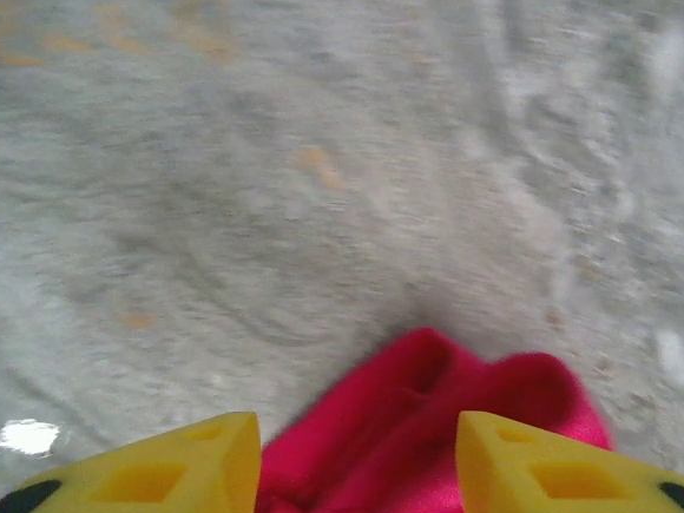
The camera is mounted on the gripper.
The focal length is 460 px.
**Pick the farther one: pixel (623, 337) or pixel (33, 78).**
Pixel (623, 337), I'd say.

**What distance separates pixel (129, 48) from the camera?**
About 107 mm.

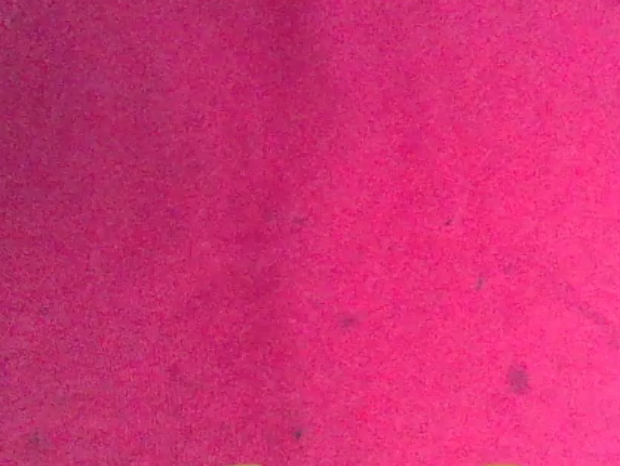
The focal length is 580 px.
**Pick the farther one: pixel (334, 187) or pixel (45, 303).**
Pixel (334, 187), I'd say.

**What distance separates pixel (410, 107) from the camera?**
About 162 mm.

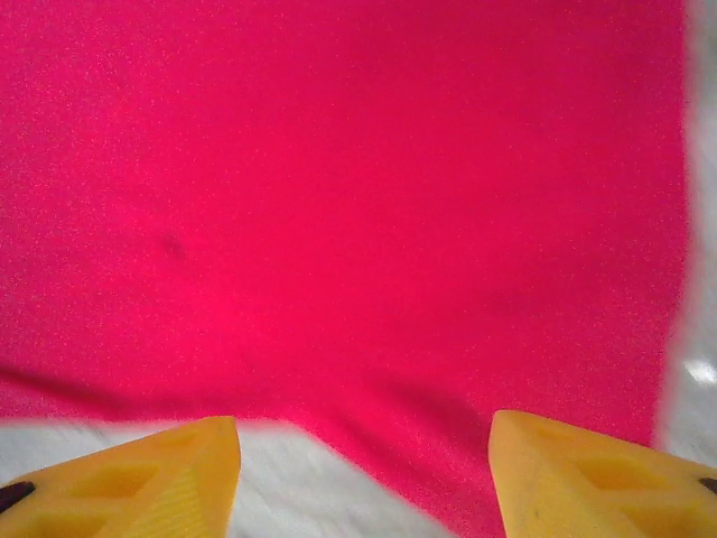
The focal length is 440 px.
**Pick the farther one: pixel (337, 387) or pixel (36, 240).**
Pixel (36, 240), I'd say.

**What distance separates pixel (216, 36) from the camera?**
About 228 mm.

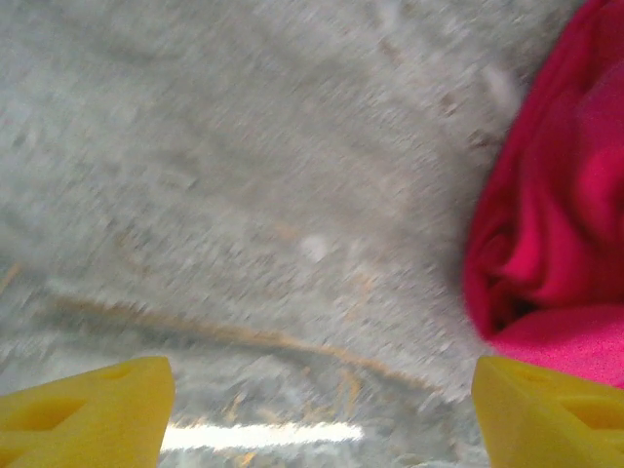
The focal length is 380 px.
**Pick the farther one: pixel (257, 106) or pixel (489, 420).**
Pixel (257, 106), I'd say.

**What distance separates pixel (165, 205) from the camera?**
About 123 mm.

